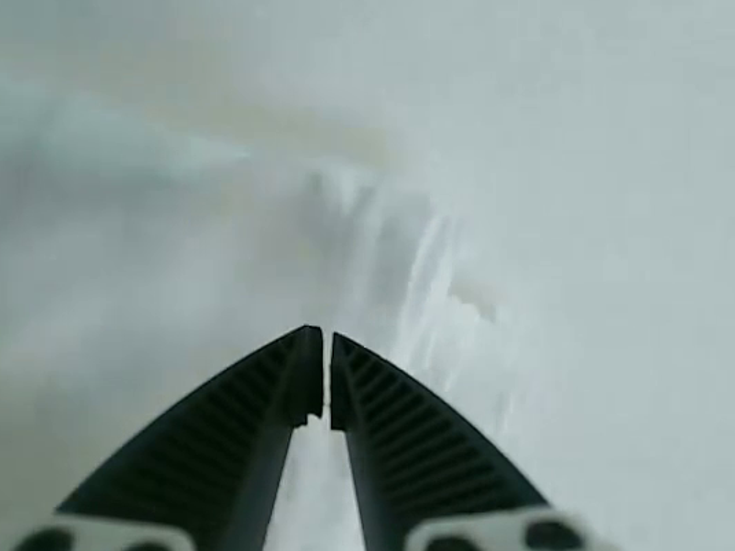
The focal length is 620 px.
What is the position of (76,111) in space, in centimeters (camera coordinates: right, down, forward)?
(-8.1, -4.5, 17.0)

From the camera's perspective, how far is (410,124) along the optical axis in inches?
6.66

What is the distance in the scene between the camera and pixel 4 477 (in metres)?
0.194

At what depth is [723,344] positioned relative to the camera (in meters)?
0.179

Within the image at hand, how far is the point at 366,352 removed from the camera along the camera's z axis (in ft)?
0.407

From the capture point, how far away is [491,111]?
168 millimetres

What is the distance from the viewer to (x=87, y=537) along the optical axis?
74 millimetres

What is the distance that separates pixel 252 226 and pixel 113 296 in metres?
0.046

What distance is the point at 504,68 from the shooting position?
0.166 m

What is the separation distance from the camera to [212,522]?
0.268 feet

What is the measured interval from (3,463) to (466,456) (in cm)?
16.5

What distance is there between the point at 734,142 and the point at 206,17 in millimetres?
146

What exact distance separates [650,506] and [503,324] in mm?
72

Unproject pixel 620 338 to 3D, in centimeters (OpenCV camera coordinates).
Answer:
(7.2, 1.8, 18.0)

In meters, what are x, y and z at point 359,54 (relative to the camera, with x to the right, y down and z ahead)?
(-0.002, -0.060, 0.166)

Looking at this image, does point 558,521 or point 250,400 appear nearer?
point 558,521

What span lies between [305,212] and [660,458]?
0.416 ft

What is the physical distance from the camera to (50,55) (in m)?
0.167

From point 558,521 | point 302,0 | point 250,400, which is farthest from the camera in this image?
point 302,0

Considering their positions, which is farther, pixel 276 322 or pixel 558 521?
pixel 276 322

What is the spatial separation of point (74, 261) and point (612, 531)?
17.9cm

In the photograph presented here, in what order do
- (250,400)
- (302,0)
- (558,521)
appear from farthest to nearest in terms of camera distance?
(302,0), (250,400), (558,521)
